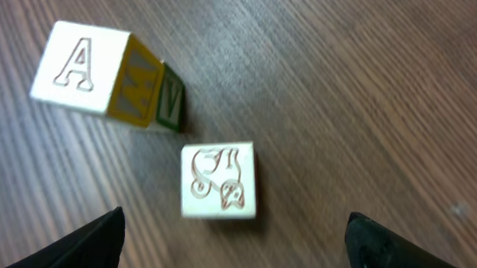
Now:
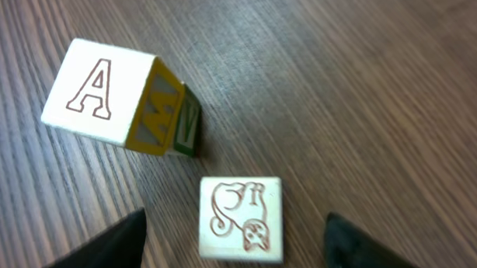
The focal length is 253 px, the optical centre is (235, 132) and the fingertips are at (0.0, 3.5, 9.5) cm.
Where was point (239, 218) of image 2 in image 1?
[216, 180]
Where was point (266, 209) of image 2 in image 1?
[241, 170]
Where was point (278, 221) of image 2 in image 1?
[252, 181]
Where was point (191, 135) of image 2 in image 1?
[175, 112]
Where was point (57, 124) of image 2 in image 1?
[46, 98]
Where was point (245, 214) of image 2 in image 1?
[222, 177]
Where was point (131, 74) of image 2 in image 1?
[110, 50]
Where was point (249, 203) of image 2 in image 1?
[225, 166]
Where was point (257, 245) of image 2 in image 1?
[233, 203]
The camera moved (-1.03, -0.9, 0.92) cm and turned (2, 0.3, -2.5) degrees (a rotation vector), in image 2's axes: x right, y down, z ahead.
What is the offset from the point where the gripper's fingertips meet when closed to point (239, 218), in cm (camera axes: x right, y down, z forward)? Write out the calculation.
In image 1: (216, 180)
Lens distortion: small
Corrected for the turn = (216, 180) rotated by (-2, -0.3, 2.5) degrees = (212, 188)
Parallax in y = 188 − 218 = -30 px
Pixels from centre = 188 − 132 = 56 px
Depth = (focal length × move down − pixels from centre × move ahead) / parallax = (253 × (-0.9) − 56 × 0.92) / (-30) = (-227.7 − 51.52) / (-30) = -279.22 / (-30) = 9.3 cm
Right of the camera = (x − centre x) × depth / focal length = (239 − 235) × 9.3 / 253 = 0.1 cm
Down from the camera = (y − centre y) × depth / focal length = (218 − 132) × 9.3 / 253 = 3.2 cm
From the fingertips = (right, down, depth) − fingertips = (0.1, 3.2, 9.3) − (0.0, 3.5, 9.5) = (0.1, -0.3, -0.2) cm
Is that point where the fingertips would close? yes
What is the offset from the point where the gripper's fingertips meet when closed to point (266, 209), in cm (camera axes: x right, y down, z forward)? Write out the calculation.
In image 1: (241, 170)
Lens distortion: small
Corrected for the turn = (241, 170) rotated by (-2, -0.3, 2.5) degrees = (238, 179)
Parallax in y = 179 − 209 = -30 px
Pixels from centre = 179 − 132 = 47 px
Depth = (focal length × move down − pixels from centre × move ahead) / parallax = (253 × (-0.9) − 47 × 0.92) / (-30) = (-227.7 − 43.24) / (-30) = -270.94 / (-30) = 9.0 cm
Right of the camera = (x − centre x) × depth / focal length = (266 − 235) × 9.0 / 253 = 1.1 cm
Down from the camera = (y − centre y) × depth / focal length = (209 − 132) × 9.0 / 253 = 2.7 cm
From the fingertips = (right, down, depth) − fingertips = (1.1, 2.7, 9.0) − (0.0, 3.5, 9.5) = (1.1, -0.8, -0.5) cm
Is that point where the fingertips would close? yes
